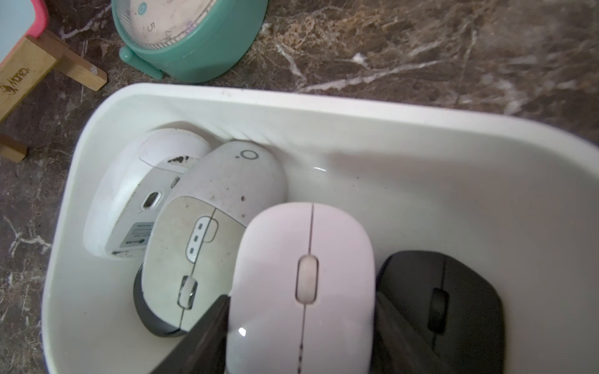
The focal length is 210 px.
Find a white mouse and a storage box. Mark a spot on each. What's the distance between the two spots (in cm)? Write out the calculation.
White mouse: at (305, 259), depth ≈ 8.2 cm
Storage box: at (324, 106), depth ≈ 7.9 cm
Gap in the image plane ≈ 5.5 cm
Depth gap = 8.2 - 7.9 = 0.3 cm
Straight-line distance = sqrt(gap in the image plane^2 + depth gap^2) = sqrt(5.5^2 + 0.3^2) = 5.5 cm
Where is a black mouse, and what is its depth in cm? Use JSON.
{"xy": [444, 298], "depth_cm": 9.6}
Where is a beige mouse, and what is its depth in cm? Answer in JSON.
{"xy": [208, 233], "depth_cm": 10.6}
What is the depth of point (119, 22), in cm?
16.7
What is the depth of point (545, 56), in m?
0.11
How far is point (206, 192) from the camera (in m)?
0.11
